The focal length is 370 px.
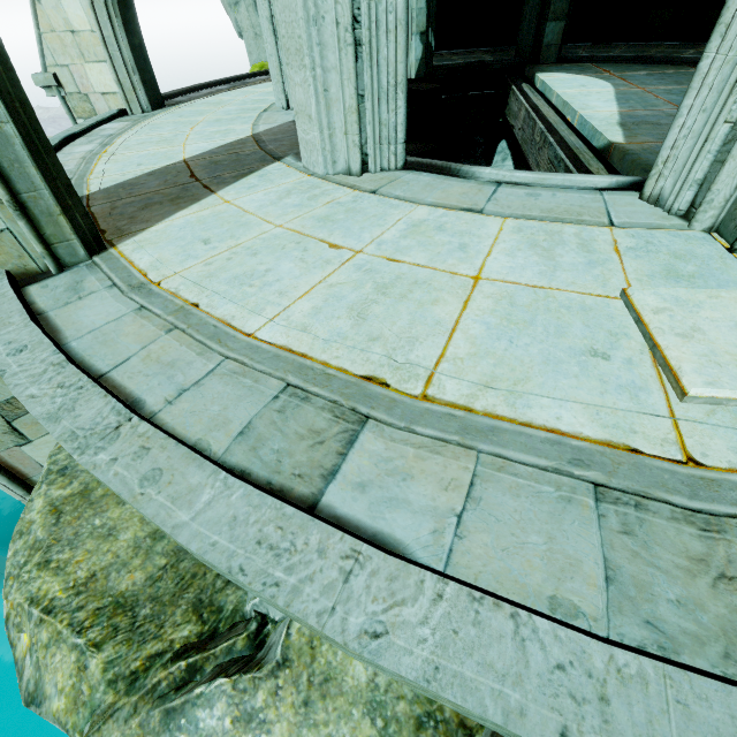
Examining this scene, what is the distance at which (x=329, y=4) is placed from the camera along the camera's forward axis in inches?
115

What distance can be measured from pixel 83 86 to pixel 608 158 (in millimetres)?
8805

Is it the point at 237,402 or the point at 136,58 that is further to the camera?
the point at 136,58

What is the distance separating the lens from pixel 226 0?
1170 centimetres

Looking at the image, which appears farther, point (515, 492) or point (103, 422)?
point (103, 422)

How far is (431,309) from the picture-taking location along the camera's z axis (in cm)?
211

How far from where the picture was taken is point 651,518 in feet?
4.04

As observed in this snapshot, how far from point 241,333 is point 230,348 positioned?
13 cm

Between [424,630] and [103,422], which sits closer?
[424,630]

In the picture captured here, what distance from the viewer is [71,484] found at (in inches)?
93.4

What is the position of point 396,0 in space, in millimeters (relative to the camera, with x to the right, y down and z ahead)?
(227, -2964, 2969)

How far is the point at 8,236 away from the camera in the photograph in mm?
2477

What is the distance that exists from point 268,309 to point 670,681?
7.11 feet

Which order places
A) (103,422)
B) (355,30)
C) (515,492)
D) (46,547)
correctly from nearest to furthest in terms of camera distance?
(515,492) → (103,422) → (46,547) → (355,30)

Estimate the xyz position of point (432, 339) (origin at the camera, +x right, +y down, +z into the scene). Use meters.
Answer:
(0.33, -0.15, 1.93)

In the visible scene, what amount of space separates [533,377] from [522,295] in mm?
668

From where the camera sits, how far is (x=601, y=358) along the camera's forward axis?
1764 millimetres

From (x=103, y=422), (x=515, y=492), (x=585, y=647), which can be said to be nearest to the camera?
(x=585, y=647)

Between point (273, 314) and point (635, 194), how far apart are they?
315 cm

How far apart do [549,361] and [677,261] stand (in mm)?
1361

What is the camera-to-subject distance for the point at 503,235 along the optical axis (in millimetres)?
2693

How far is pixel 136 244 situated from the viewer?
2930 millimetres

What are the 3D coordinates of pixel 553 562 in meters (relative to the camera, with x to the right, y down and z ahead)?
(0.58, 0.61, 1.15)
